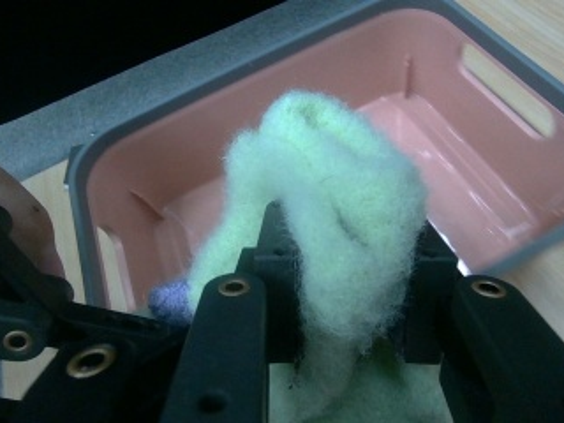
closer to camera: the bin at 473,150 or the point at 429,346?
the point at 429,346
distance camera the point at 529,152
22.7 centimeters
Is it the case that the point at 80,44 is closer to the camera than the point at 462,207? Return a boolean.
false
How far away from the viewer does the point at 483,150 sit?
26.7 centimeters
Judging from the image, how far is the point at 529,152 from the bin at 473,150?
5.2 centimeters
